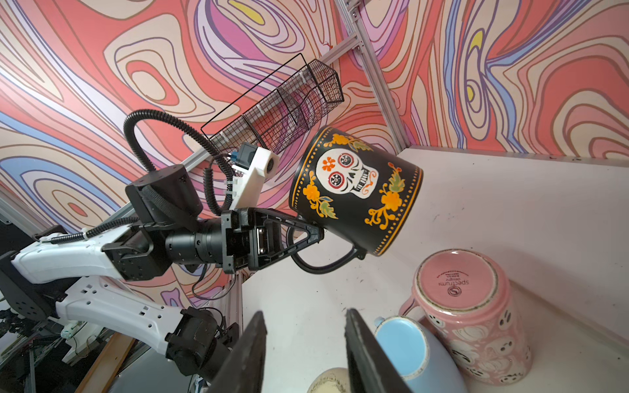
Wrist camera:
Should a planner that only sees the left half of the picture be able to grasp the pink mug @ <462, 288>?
no

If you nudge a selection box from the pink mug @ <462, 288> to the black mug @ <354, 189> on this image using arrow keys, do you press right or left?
left

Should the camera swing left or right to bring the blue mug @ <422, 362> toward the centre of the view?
right

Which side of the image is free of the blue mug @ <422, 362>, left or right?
left

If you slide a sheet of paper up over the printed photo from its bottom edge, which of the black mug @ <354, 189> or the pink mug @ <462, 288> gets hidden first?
the pink mug

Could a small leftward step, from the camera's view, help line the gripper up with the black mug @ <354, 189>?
no

